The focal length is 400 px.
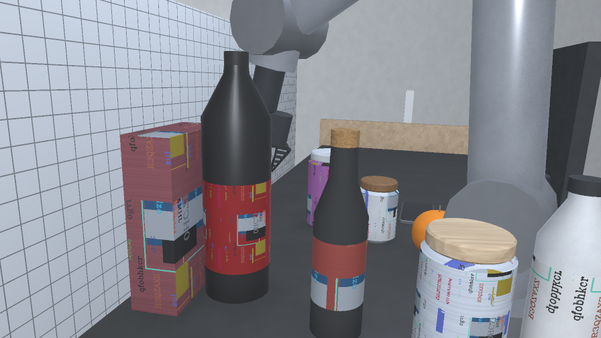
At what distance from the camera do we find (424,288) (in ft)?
1.17

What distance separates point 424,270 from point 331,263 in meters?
0.10

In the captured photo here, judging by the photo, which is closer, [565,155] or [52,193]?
[52,193]

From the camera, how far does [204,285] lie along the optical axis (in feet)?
1.82

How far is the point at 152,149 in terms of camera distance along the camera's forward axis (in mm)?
441

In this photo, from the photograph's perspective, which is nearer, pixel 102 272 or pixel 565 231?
pixel 565 231

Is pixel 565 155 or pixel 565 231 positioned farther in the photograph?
pixel 565 155

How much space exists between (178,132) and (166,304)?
0.20 metres

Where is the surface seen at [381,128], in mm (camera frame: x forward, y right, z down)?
(1715, 344, -173)

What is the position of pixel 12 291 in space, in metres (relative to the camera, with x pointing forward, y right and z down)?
(0.498, -0.356, 0.151)

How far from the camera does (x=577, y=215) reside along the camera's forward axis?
359 millimetres

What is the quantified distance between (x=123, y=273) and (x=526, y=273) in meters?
0.62

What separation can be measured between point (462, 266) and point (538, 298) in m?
0.12

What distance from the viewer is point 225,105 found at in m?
0.47

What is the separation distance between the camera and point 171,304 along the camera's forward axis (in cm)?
47.9

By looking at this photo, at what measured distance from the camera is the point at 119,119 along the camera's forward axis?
664 mm

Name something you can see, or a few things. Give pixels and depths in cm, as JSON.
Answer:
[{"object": "jar", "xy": [380, 206], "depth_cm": 69.8}, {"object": "bottle", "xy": [339, 244], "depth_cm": 41.5}, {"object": "box", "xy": [164, 216], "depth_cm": 45.6}]

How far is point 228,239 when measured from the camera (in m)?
0.49
